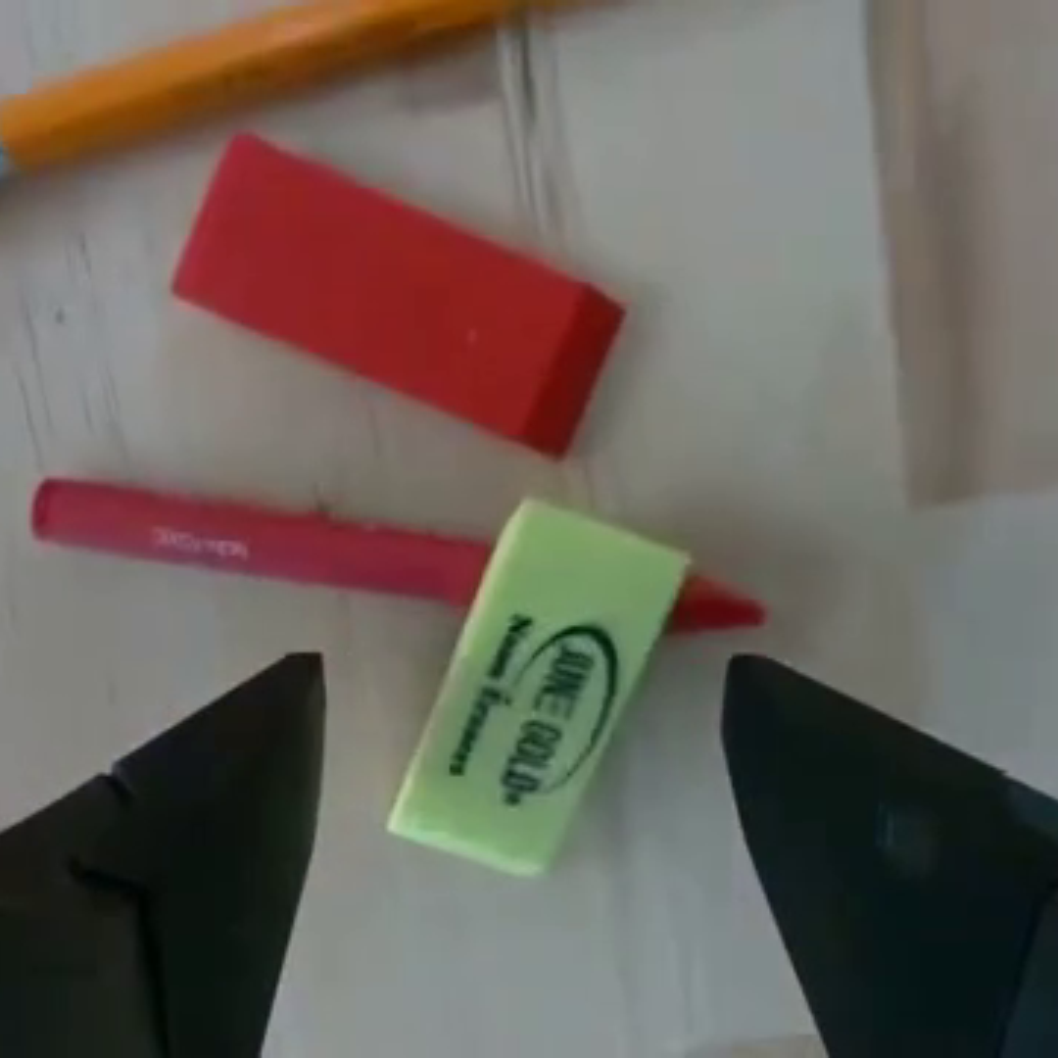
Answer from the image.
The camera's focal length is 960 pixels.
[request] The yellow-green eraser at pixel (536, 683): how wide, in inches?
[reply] It measures about 0.8 in.
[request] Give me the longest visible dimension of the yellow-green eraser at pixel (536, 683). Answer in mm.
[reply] 44 mm.
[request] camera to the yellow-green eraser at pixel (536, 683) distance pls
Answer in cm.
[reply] The depth is 10.9 cm.
